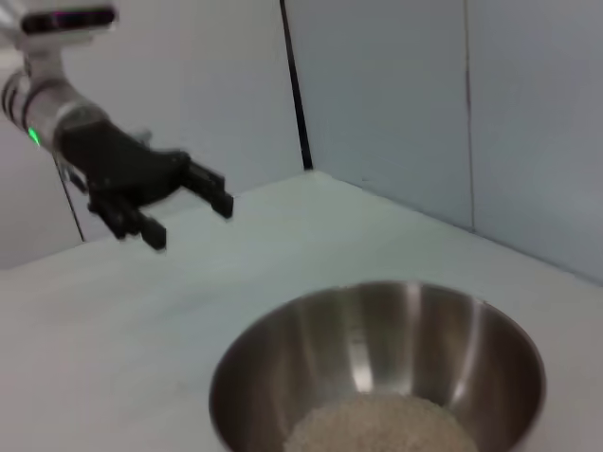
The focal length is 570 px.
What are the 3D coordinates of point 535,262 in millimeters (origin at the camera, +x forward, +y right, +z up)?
(650, 264, -42)

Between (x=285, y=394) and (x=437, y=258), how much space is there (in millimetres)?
306

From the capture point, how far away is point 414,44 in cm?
70.4

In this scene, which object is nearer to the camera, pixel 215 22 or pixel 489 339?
pixel 489 339

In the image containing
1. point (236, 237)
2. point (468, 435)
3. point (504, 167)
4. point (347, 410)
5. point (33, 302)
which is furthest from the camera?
point (236, 237)

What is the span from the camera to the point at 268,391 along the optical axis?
453mm

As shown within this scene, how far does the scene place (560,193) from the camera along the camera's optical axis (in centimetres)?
59.5

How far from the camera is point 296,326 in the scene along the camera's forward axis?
1.557 ft

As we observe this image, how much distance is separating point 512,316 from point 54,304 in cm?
54.3

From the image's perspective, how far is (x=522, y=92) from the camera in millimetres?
591

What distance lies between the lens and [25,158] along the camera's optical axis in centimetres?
82.4

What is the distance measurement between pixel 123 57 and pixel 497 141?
0.540 metres

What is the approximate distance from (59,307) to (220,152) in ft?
1.220

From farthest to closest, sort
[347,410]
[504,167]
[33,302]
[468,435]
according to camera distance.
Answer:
[33,302] → [504,167] → [347,410] → [468,435]

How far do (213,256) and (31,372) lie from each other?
269 millimetres

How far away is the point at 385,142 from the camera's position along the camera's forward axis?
834 mm

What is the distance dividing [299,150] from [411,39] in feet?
1.227

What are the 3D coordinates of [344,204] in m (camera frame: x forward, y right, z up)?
(0.890, 0.067, 0.034)

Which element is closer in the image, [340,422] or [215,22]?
[340,422]

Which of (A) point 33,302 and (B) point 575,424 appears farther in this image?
(A) point 33,302

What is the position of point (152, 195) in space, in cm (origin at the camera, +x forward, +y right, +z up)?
(49.6, -12.8, 2.6)

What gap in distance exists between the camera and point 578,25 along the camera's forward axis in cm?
51.1

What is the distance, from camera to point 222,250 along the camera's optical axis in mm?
804
